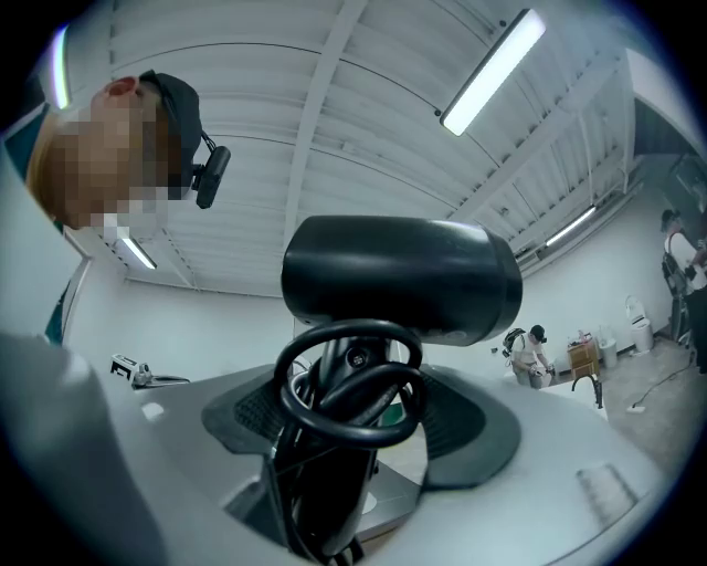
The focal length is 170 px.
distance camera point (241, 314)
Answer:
Looks like 112.4 in.
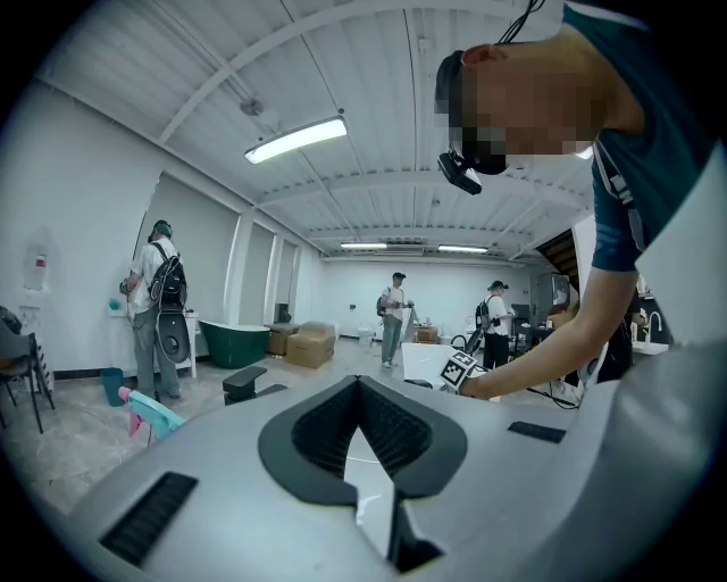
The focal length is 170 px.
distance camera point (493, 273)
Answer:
Looks like 167.2 in.
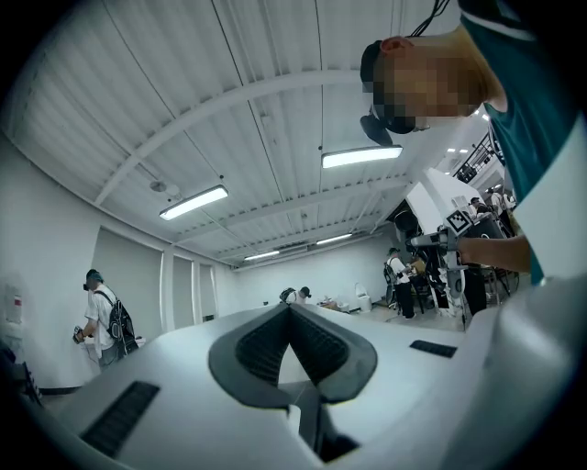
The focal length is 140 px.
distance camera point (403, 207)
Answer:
Looks like 139.3 in.
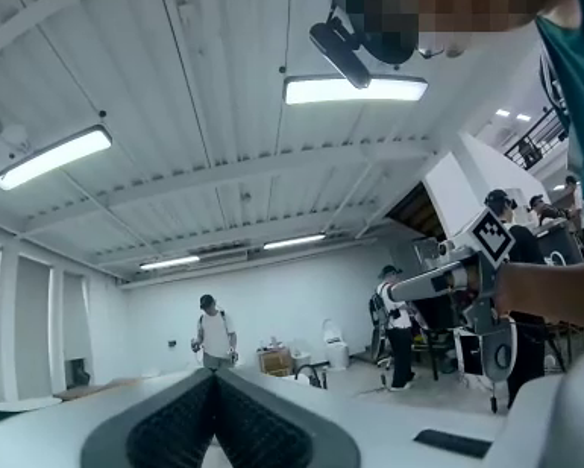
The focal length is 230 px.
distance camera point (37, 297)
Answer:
Looks like 76.1 in.
